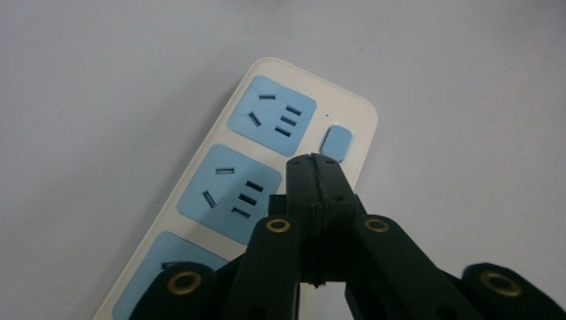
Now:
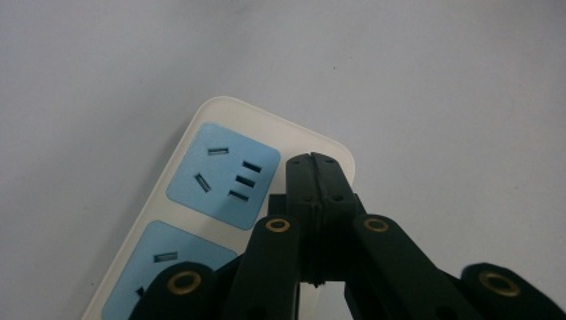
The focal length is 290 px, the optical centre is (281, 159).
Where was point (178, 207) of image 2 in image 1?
[235, 136]
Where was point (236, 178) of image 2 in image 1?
[281, 118]
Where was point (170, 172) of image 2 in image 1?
[229, 110]
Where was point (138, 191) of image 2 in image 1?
[195, 134]
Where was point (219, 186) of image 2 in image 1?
[268, 123]
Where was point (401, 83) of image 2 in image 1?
[418, 65]
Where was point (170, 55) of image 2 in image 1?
[223, 31]
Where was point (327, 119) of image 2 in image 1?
[353, 90]
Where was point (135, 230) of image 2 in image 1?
[202, 149]
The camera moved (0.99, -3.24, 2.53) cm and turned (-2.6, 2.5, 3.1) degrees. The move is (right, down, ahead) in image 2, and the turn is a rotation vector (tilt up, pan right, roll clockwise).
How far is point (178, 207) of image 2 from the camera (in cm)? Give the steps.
Same point in image 1: (235, 136)
Lens distortion: small
Corrected for the turn = (235, 136) rotated by (2.6, -2.5, -3.1) degrees = (220, 125)
Disparity in y = 125 − 207 = -82 px
Pixels from centre = 125 − 159 = -34 px
Depth = (focal length × move down − pixels from centre × move ahead) / disparity = (290 × (-3.24) − (-34) × 2.53) / (-82) = (-939.6 − (-86.02)) / (-82) = -853.58 / (-82) = 10.4 cm
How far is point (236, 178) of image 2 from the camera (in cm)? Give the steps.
Same point in image 1: (281, 118)
Lens distortion: small
Corrected for the turn = (281, 118) rotated by (2.6, -2.5, -3.1) degrees = (266, 105)
Disparity in y = 105 − 178 = -73 px
Pixels from centre = 105 − 159 = -54 px
Depth = (focal length × move down − pixels from centre × move ahead) / disparity = (290 × (-3.24) − (-54) × 2.53) / (-73) = (-939.6 − (-136.62)) / (-73) = -802.98 / (-73) = 11.0 cm
